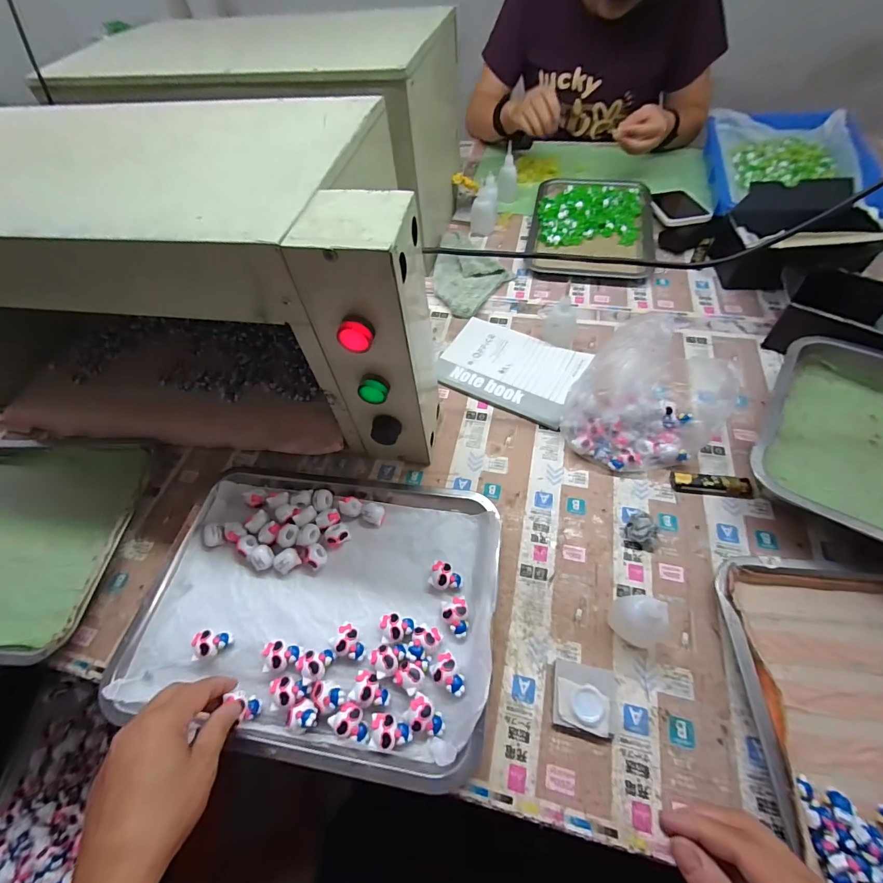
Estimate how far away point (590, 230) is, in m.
0.734
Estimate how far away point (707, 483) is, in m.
0.448
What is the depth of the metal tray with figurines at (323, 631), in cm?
40.5
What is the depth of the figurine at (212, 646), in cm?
39.4
